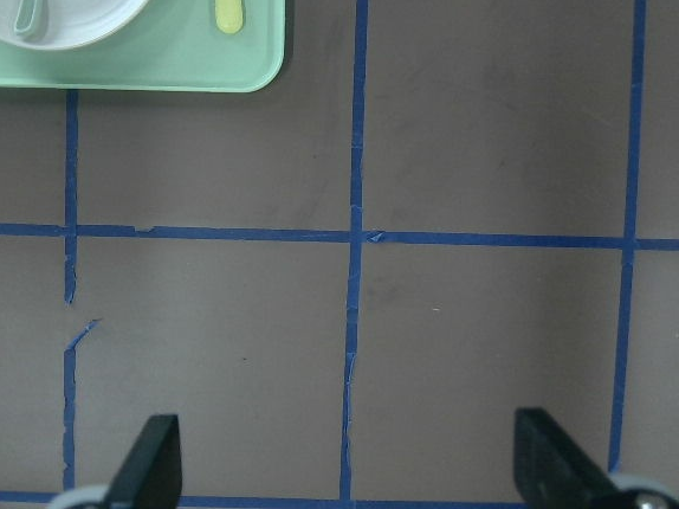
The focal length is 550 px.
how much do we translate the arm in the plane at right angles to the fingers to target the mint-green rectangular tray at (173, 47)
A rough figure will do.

Left by 12 centimetres, then up by 17 centimetres.

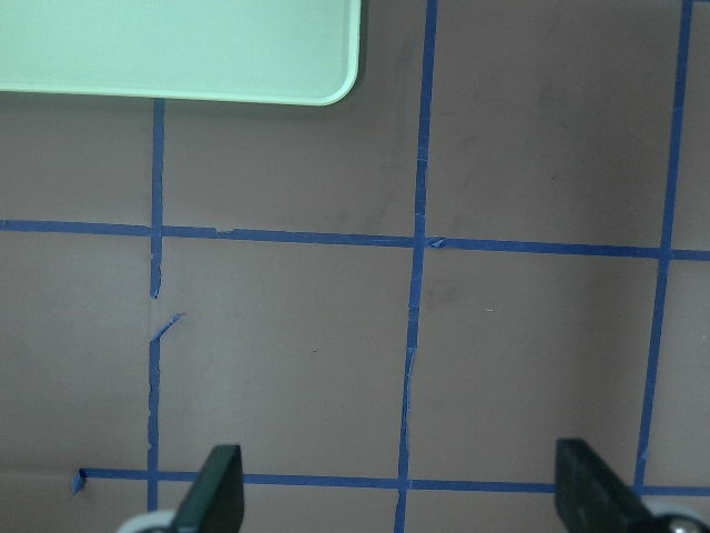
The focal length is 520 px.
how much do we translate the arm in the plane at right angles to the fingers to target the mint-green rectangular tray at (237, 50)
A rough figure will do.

Left by 12 centimetres, then up by 22 centimetres.

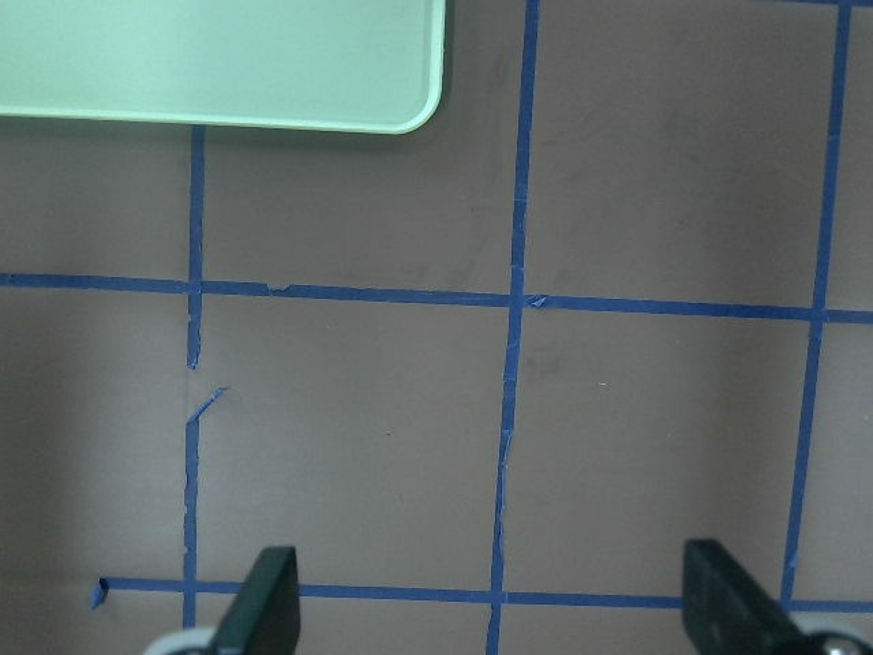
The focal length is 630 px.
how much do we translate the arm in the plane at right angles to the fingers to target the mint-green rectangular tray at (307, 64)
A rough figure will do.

Left by 11 centimetres, then up by 22 centimetres.

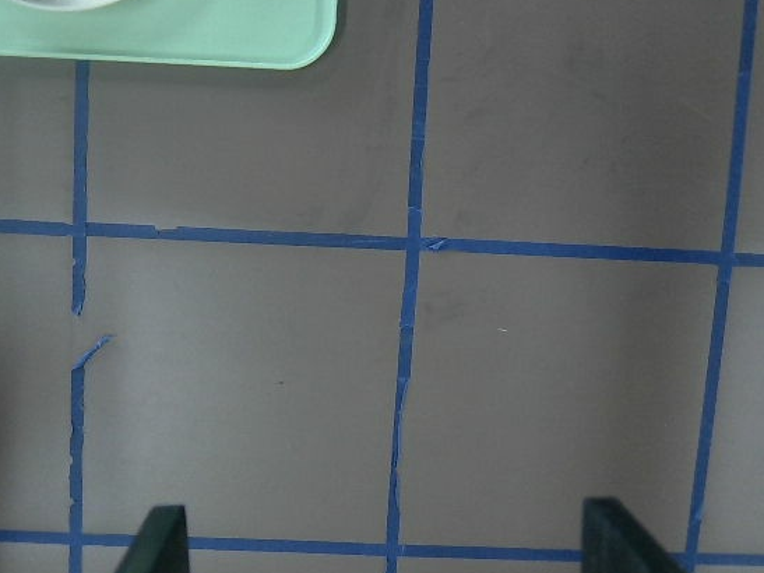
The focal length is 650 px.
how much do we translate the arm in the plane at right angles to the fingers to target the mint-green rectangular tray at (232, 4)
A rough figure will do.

Left by 8 centimetres, then up by 22 centimetres.

